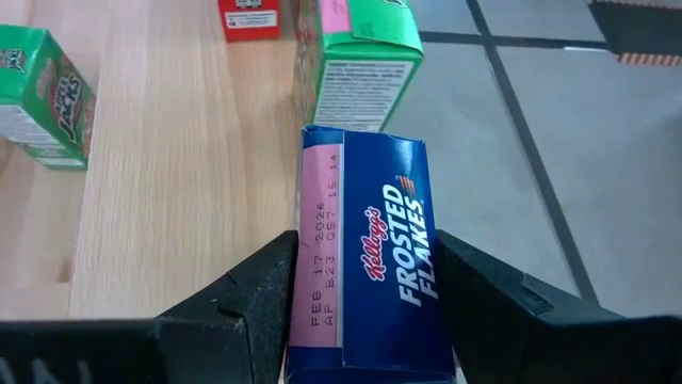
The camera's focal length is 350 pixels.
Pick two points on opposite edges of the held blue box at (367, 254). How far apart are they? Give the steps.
Real span ≈ 3.6 cm
Endpoints: (297, 254), (433, 254)
Span in pixels = 433 - 297 = 136 px
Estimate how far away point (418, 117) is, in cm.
153.8
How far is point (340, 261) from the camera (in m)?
0.087
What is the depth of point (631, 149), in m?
1.720
